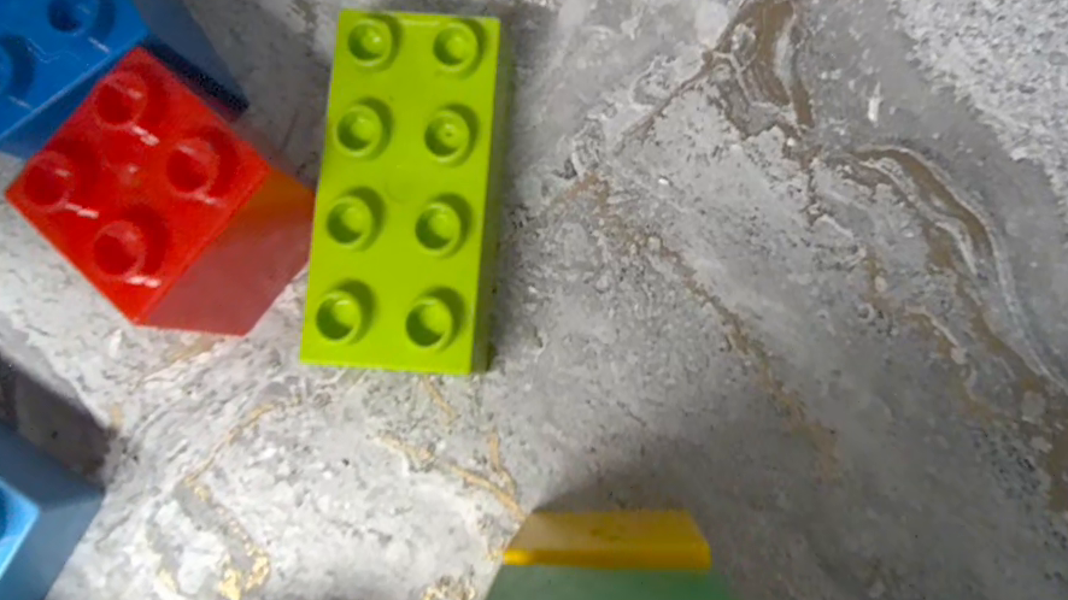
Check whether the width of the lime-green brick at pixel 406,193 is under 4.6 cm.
Yes
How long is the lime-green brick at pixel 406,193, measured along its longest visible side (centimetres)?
6.3
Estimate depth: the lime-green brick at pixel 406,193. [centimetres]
15.1
